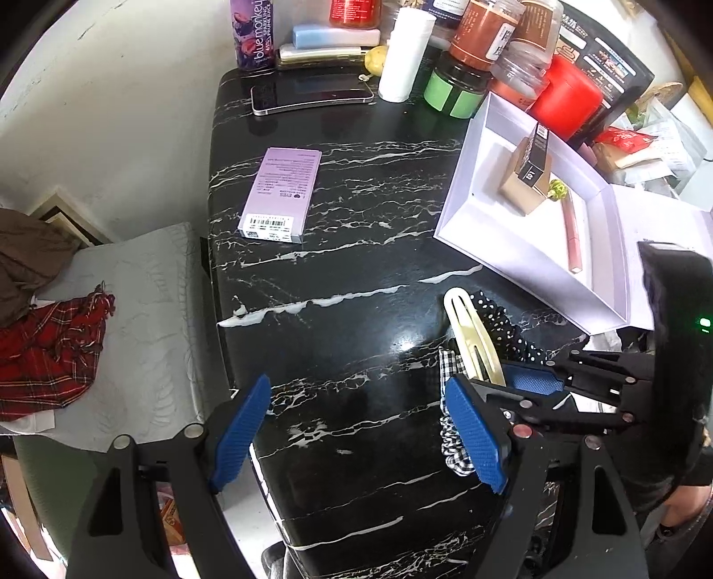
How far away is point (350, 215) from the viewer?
21.7cm

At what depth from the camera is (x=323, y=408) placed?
0.176 meters

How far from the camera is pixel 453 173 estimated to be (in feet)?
0.816

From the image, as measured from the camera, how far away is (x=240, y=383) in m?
0.174

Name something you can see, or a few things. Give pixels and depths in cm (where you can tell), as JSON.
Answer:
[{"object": "purple can", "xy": [251, 33]}, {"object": "red box", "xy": [566, 95]}, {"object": "grey seat", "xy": [147, 321], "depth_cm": 42.2}, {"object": "checkered scrunchie", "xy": [450, 440], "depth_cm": 17.4}, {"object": "lilac box", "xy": [280, 196], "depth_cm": 19.6}, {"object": "phone", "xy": [311, 95], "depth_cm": 25.0}]

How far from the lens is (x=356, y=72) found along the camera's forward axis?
27.6 centimetres

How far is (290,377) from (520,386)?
16.0 cm

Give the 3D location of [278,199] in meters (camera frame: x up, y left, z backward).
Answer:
(0.078, 0.059, -0.195)

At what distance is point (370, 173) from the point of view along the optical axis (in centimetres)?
23.2

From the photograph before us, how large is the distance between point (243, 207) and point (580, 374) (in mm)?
280

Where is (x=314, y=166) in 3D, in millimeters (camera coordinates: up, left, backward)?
(113, 34, -208)

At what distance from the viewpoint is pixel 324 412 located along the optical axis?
176 mm

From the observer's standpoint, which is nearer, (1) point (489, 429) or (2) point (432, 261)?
(1) point (489, 429)

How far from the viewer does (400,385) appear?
0.615 feet

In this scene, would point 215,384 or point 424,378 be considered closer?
point 424,378

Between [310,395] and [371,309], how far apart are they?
75mm

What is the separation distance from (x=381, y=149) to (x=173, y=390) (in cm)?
50.4
